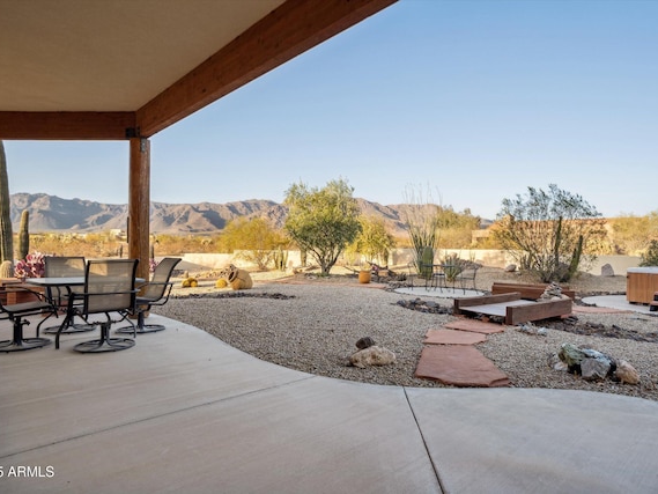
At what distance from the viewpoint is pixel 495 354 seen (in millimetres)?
3439

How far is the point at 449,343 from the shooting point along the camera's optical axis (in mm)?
3821

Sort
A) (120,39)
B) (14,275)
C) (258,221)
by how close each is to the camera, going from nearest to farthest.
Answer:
(120,39) < (14,275) < (258,221)

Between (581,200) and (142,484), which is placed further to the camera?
(581,200)

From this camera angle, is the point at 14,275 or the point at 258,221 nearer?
the point at 14,275

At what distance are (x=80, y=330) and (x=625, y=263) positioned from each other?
14451 millimetres

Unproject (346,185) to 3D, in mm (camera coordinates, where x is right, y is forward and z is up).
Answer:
(682, 15800, 2368)

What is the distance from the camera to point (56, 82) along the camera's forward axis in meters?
4.73

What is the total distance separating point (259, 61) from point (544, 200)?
9487 millimetres

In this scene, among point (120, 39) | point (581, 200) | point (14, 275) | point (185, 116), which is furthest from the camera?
point (581, 200)

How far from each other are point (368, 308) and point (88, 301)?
366cm

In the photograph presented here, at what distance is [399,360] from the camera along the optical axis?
3320 millimetres

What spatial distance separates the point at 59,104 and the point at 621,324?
7.90 metres

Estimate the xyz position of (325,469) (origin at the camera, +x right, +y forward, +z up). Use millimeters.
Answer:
(-13, 1657, -900)

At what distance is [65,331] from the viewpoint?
4562mm

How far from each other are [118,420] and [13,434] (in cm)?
45

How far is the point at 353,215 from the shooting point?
14.8m

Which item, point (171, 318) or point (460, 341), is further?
point (171, 318)

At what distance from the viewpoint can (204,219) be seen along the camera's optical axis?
46922mm

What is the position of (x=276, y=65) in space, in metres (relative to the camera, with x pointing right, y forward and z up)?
(-0.43, 3.45, 1.52)

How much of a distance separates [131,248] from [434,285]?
671 cm

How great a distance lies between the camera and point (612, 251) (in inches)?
636

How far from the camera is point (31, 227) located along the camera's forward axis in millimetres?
41318
